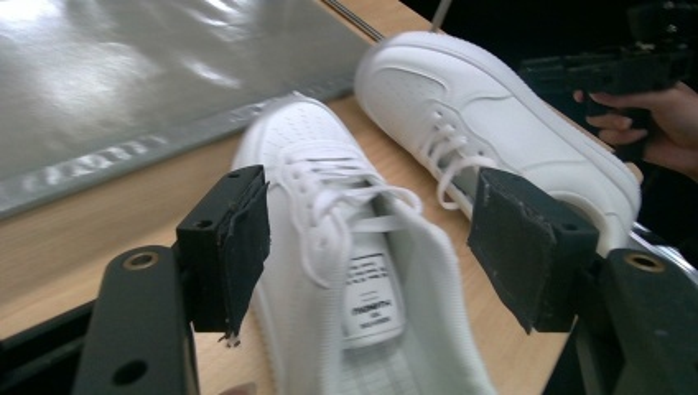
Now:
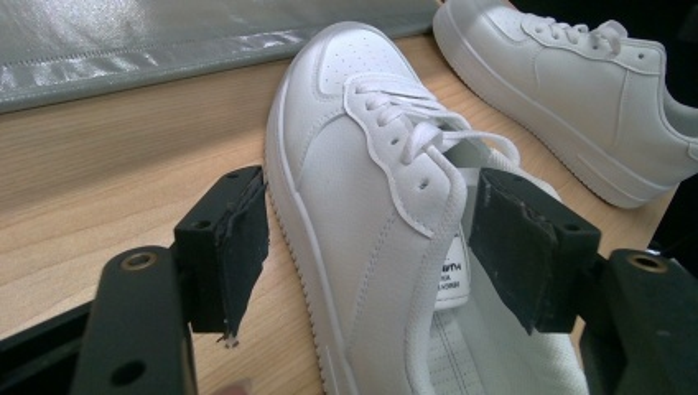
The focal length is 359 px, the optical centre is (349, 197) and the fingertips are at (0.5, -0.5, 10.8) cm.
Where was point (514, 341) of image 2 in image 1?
[445, 365]
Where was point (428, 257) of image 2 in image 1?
[327, 304]
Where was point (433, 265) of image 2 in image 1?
[331, 310]
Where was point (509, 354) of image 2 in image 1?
[441, 377]
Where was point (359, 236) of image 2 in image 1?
[287, 289]
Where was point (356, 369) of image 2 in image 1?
out of view
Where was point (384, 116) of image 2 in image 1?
[305, 183]
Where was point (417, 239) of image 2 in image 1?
[318, 290]
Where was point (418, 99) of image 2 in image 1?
[343, 160]
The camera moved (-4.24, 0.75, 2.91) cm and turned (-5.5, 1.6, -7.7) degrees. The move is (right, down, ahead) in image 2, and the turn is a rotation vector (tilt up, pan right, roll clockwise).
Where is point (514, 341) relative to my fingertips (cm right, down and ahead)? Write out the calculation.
Same point in image 1: (445, 365)
Lens distortion: small
With the camera's turn undone = (445, 365) rotated by (5.5, -1.6, 7.7) degrees = (411, 334)
Shift in x = 411 - 514 = -103 px
Pixels from centre = 411 - 349 = 62 px
Depth = (focal length * move right - pixels from centre * move ahead) / shift = (359 * (-4.24) - 62 * 2.91) / (-103) = (-1522.16 - 180.42) / (-103) = -1702.58 / (-103) = 16.5 cm
Right of the camera = (x - centre x) * depth / focal length = (514 - 349) * 16.5 / 359 = 7.6 cm
Down from the camera = (y - centre y) * depth / focal length = (341 - 197) * 16.5 / 359 = 6.6 cm
Offset = (right, down, depth) - fingertips = (7.6, 6.6, 16.5) - (0.5, -0.5, 10.8) = (7.1, 7.1, 5.7) cm
Would closing now pinch that exact spot? no
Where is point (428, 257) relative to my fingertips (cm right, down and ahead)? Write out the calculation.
Same point in image 1: (327, 304)
Lens distortion: small
With the camera's turn undone = (327, 304) rotated by (5.5, -1.6, 7.7) degrees = (306, 263)
Shift in x = 306 - 428 = -122 px
Pixels from centre = 306 - 349 = -43 px
Depth = (focal length * move right - pixels from centre * move ahead) / shift = (359 * (-4.24) - (-43) * 2.91) / (-122) = (-1522.16 - (-125.13)) / (-122) = -1397.03 / (-122) = 11.5 cm
Right of the camera = (x - centre x) * depth / focal length = (428 - 349) * 11.5 / 359 = 2.5 cm
Down from the camera = (y - centre y) * depth / focal length = (257 - 197) * 11.5 / 359 = 1.9 cm
Offset = (right, down, depth) - fingertips = (2.5, 1.9, 11.5) - (0.5, -0.5, 10.8) = (2.0, 2.4, 0.7) cm
Would closing now pinch that exact spot? no
